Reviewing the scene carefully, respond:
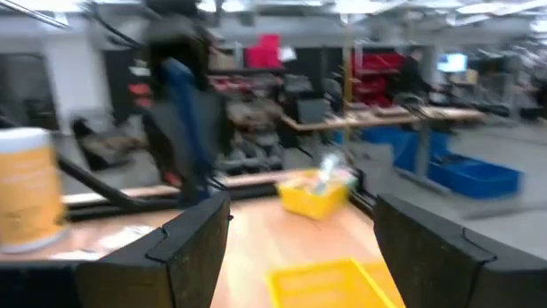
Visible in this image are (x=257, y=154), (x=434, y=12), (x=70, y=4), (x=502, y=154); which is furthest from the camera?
(x=434, y=12)

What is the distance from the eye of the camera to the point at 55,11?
4.226m

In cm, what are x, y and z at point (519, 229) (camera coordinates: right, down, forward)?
(179.5, 55.2, 209.2)

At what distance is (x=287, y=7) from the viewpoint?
180.77 inches

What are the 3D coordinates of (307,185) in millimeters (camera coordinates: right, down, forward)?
(78, 70, 654)

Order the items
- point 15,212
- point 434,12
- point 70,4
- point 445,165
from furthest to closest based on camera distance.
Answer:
point 434,12
point 70,4
point 445,165
point 15,212

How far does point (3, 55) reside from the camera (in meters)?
4.231

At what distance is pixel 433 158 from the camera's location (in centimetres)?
321.3

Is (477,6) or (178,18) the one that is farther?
(477,6)

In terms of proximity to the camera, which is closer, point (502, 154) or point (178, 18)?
point (178, 18)

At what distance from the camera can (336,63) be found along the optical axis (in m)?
4.865

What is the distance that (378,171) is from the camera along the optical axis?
11.407ft

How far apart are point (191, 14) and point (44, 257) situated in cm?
50.3

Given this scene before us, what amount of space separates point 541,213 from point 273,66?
2.437 m

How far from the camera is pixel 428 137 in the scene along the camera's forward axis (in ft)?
9.317

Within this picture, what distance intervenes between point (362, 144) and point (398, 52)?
1730mm

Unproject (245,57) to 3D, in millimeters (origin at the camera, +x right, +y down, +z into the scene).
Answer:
(-229, -786, 2343)

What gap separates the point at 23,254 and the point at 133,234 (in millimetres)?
206

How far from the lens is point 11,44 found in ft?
13.875

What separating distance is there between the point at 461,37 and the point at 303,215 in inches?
229.15

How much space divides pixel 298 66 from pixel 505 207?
3411 mm

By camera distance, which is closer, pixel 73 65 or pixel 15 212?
pixel 15 212

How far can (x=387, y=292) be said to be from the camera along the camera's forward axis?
0.365 meters
